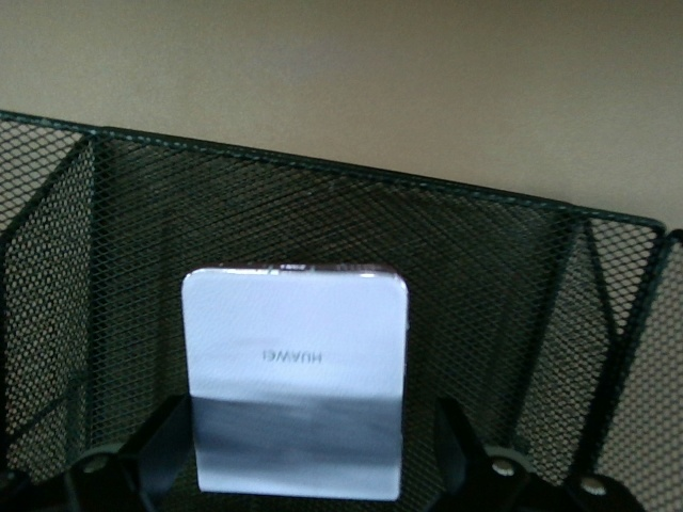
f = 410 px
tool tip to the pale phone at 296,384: 0.037 m
